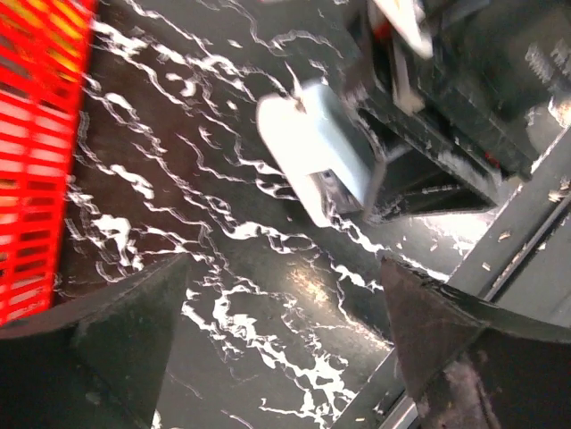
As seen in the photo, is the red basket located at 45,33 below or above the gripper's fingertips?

Above.

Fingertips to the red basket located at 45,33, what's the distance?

30.8 cm.

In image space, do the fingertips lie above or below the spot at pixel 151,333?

Above.

